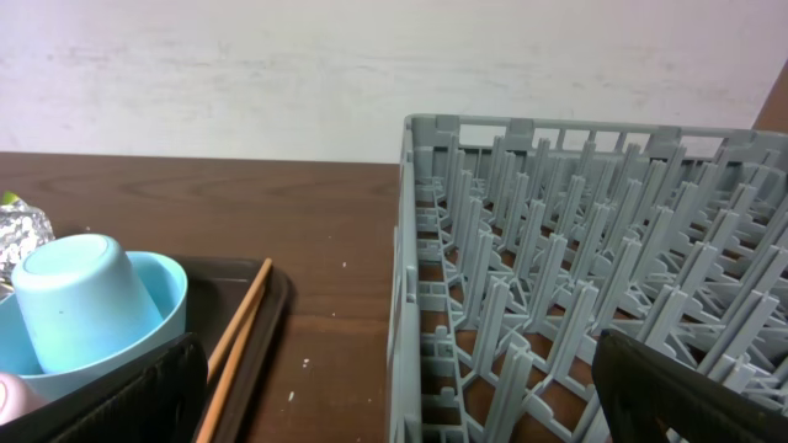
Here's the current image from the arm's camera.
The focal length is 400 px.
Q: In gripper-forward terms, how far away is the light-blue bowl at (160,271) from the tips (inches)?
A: 7.6 in ahead.
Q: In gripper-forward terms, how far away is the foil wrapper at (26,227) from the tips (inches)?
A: 9.7 in ahead.
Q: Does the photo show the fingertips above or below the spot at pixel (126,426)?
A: The fingertips appear above the spot at pixel (126,426) in the photo.
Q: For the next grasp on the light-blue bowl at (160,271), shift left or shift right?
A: The light-blue bowl at (160,271)? left.
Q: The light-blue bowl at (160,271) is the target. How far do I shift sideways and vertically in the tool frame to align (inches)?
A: Move the gripper 7.1 in to the left and 3.7 in down.
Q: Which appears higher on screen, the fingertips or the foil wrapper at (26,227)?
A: In the photo, the foil wrapper at (26,227) appears higher than the fingertips.
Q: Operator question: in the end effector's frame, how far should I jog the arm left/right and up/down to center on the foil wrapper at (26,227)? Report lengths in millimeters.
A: To line the gripper up with the foil wrapper at (26,227) in its own frame, it should move 328 mm to the left and 82 mm down.
